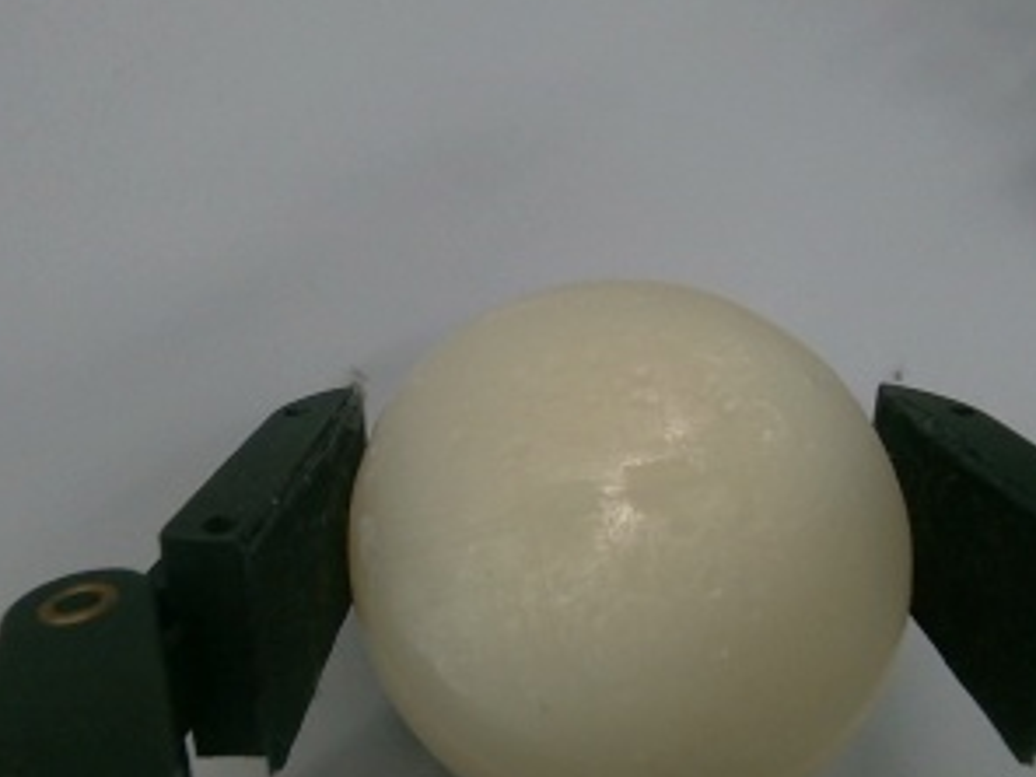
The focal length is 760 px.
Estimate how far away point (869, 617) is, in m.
0.076
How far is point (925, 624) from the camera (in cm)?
8.7
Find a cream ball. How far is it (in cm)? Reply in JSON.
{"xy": [628, 537], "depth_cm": 7.3}
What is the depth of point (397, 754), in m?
0.105
